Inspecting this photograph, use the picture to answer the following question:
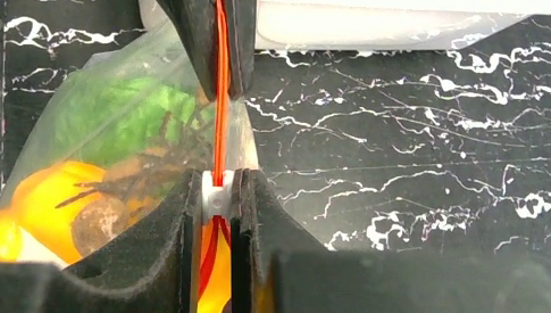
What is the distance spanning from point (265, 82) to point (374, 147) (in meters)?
0.127

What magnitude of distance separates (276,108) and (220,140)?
32.8 cm

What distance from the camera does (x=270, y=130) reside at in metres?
0.457

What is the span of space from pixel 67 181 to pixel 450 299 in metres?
0.180

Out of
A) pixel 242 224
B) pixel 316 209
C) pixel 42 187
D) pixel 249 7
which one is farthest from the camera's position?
pixel 316 209

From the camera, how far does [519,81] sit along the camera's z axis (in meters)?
0.601

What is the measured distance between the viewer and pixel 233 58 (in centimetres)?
14.0

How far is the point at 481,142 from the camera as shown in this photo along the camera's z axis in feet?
1.807

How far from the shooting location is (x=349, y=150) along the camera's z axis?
1.588 feet

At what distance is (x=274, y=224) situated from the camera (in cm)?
10.0

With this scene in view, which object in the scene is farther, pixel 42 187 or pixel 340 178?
pixel 340 178

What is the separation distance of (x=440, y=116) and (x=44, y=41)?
400 millimetres

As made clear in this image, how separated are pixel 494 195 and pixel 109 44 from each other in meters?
0.419

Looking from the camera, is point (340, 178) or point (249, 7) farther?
point (340, 178)

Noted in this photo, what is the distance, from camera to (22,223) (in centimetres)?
18.8

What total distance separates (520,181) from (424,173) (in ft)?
0.422

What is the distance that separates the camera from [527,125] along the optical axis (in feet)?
1.919

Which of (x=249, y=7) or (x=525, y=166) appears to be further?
(x=525, y=166)

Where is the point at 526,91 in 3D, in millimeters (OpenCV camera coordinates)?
(300, -78, 601)

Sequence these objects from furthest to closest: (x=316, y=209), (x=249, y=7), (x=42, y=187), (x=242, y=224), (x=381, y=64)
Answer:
(x=381, y=64), (x=316, y=209), (x=42, y=187), (x=249, y=7), (x=242, y=224)

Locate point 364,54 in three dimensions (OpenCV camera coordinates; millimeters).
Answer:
(93, -109, 521)

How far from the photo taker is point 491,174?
54.5cm

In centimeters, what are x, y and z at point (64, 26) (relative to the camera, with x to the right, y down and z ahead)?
(-18.2, -11.1, 40.6)
